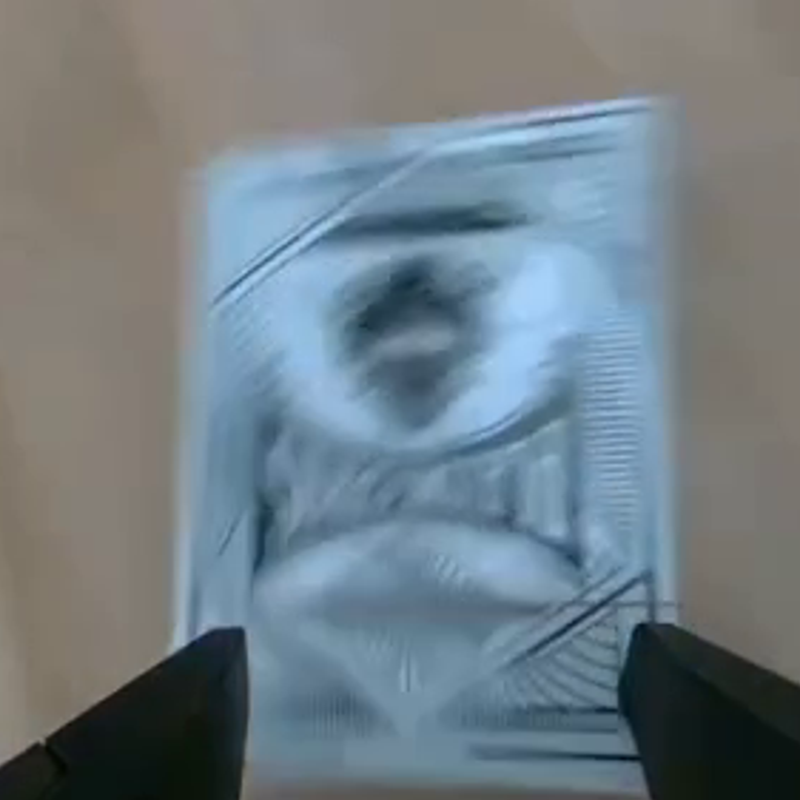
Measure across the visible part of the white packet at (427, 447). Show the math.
Real span ≈ 8.7 cm
Endpoints: (427, 123), (427, 784)
Apparent span = 784 − 123 = 661 px
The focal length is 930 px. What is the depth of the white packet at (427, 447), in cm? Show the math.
Distance = focal length × real span / apparent span = 930 × 8.7 / 661 = 12.2 cm
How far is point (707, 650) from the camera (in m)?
0.096
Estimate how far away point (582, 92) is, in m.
0.130
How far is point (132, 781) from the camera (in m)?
0.068
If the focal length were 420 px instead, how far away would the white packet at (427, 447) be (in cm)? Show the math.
Distance = focal length × real span / apparent span = 420 × 8.7 / 661 = 5.5 cm
